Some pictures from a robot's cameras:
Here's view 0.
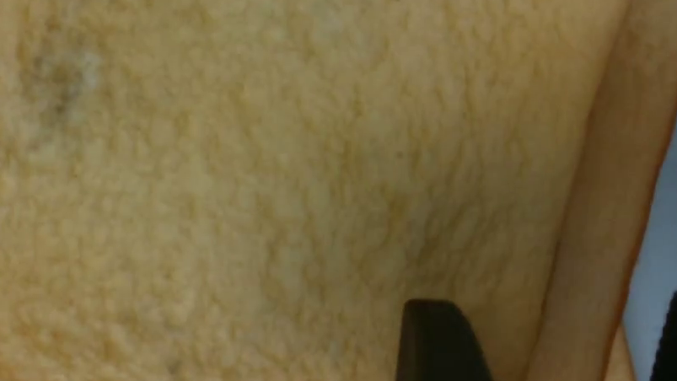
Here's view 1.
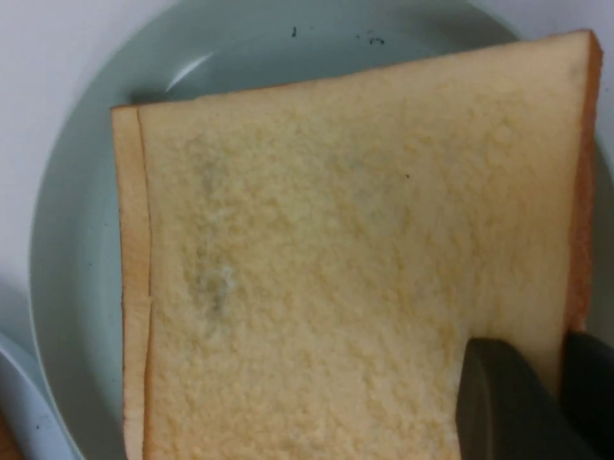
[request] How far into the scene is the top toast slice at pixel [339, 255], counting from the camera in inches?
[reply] 5.3
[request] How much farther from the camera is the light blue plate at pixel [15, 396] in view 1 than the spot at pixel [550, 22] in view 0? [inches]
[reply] 3.9
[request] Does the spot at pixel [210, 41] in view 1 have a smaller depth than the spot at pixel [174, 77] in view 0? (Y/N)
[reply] N
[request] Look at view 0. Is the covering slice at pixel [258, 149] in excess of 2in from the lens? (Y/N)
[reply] Y
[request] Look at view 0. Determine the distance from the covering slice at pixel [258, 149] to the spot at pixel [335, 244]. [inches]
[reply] 0.8
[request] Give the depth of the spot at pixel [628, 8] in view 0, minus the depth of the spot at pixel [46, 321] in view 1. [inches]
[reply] -3.3
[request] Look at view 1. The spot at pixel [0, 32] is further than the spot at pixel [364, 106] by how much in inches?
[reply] 4.3
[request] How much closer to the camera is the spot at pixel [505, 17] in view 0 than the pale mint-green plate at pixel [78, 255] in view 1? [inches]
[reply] 3.5
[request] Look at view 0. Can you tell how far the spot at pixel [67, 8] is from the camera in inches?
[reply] 5.2
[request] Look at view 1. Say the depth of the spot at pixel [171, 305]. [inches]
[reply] 6.0
